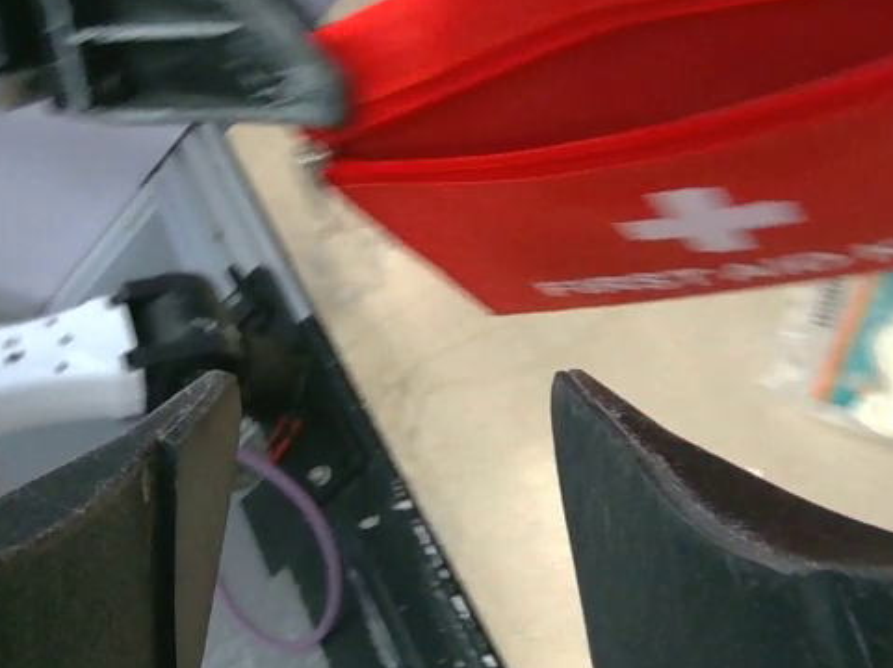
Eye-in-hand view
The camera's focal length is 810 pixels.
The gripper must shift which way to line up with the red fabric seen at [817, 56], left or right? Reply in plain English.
With the gripper as reference, the red fabric sits to the right.
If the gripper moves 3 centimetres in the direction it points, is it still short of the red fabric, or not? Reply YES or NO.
YES.
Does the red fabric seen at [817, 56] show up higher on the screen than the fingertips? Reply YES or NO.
YES.
